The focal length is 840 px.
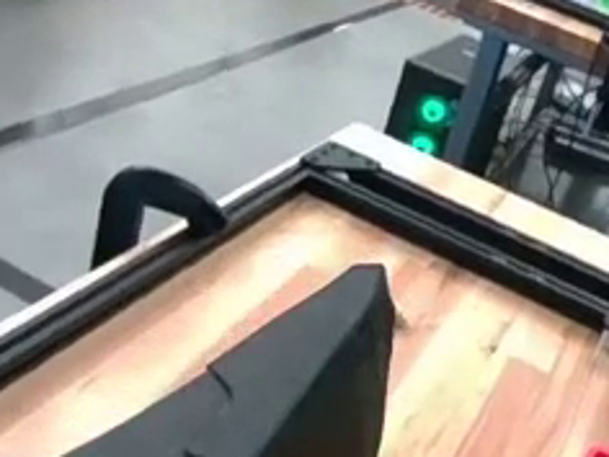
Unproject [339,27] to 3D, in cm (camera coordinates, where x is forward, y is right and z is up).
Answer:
(413.2, 17.7, 99.6)

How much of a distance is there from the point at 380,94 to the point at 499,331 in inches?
114.48

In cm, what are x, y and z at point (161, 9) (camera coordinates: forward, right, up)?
(376.8, -60.5, 95.8)

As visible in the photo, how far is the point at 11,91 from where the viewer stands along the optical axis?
2831 mm

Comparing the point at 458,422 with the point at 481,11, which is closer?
the point at 458,422

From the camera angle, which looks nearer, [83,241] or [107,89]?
[83,241]

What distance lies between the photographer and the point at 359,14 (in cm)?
441.0

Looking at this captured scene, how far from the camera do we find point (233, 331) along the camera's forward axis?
0.620 meters

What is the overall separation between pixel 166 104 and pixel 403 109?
949 millimetres

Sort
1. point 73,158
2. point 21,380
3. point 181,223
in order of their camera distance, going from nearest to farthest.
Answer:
point 21,380 < point 181,223 < point 73,158

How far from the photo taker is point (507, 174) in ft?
8.559

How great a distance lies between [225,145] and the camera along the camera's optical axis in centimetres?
282.6

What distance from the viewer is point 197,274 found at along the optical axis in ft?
2.193

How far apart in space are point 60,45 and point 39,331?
2838 mm

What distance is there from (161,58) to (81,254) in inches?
53.52

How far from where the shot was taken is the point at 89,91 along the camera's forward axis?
2954 millimetres

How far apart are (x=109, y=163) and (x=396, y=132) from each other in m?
0.832

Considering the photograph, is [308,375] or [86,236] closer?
[308,375]

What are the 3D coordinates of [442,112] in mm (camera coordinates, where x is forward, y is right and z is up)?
(2339, 392, 329)

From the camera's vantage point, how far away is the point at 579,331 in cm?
70.3

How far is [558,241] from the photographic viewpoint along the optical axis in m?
0.819

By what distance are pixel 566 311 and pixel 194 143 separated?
2.180 meters

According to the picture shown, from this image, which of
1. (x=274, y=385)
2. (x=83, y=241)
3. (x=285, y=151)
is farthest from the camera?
(x=285, y=151)
